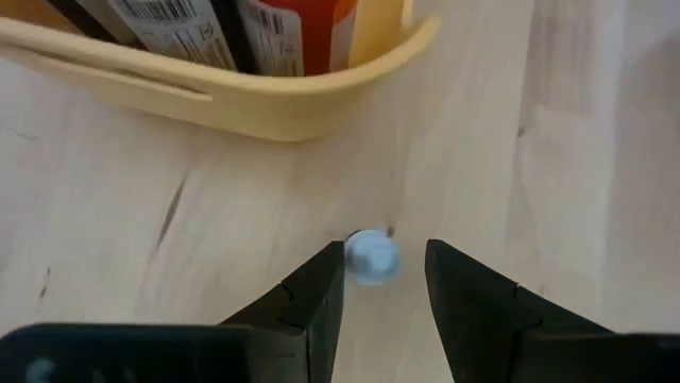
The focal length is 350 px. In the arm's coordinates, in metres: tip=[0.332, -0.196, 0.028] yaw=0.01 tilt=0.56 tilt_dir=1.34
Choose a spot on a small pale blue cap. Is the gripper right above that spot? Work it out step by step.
Small pale blue cap: pixel (370, 256)
Going straight down, the gripper lands at: (368, 255)
Gap right in the picture ≈ 0.000 m
Gap up in the picture ≈ 0.000 m
Picture right, in the arm's axes = (cos(yaw), sin(yaw)) = (cos(0.01), sin(0.01)) = (1.000, 0.010)
Picture up, in the arm's axes = (-sin(yaw), cos(yaw)) = (-0.010, 1.000)
Move = gap right × picture right + gap up × picture up = 0.000 × (1.000, 0.010) + 0.000 × (-0.010, 1.000) = (0.000, 0.000) m
New position = tip + move = (0.332, -0.196) + (0.000, 0.000) = (0.332, -0.196) m
Distance to move = √(0.000² + 0.000²) = 0.000 m
Lined up (within 0.02 m)? 0.000 < 0.02, so yes
